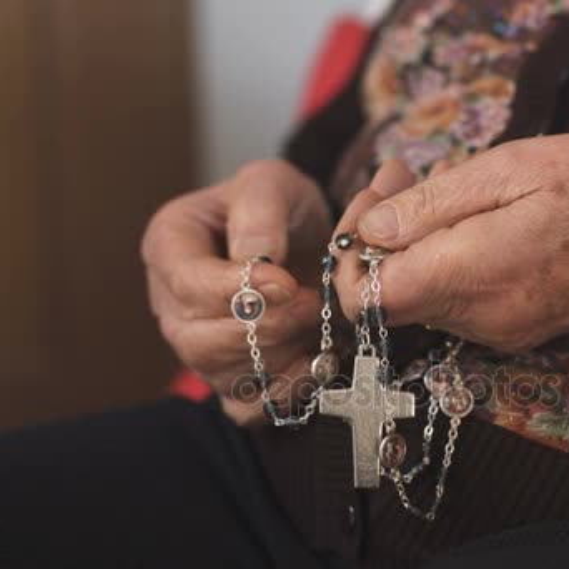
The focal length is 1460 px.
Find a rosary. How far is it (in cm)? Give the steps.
Position in the image: (368, 383)
Endpoints: (262, 260), (445, 483)
Size in the image = sqrt((445 - 262)^2 + (483 - 260)^2) = 288 px
Real size ≈ 10.3 cm
Depth = focal length * real size / size in the image = 1460 * 10.3 / 288 = 52.2 cm
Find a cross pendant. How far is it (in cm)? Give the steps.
Position in the image: (366, 415)
Endpoints: (365, 356), (368, 486)
Size in the image = sqrt((368 - 365)^2 + (486 - 356)^2) = 130 px
Real size ≈ 4.6 cm
Depth = focal length * real size / size in the image = 1460 * 4.6 / 130 = 51.7 cm
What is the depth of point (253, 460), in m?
0.594
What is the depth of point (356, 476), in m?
0.524
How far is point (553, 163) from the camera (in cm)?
49.6
